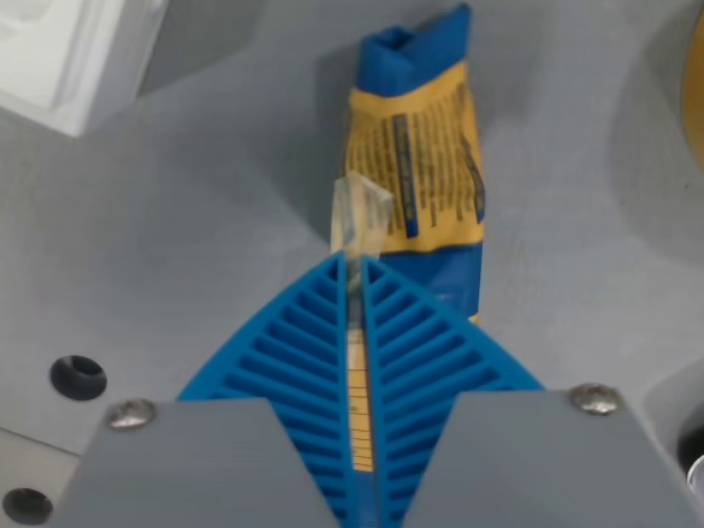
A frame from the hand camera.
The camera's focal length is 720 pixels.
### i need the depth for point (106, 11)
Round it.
14 centimeters

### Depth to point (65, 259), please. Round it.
22 centimeters

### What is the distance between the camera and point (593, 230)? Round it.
22 centimeters

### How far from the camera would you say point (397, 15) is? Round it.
19 centimeters

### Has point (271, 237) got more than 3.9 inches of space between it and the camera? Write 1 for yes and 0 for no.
1

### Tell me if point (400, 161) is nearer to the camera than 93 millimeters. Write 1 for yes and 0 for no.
0

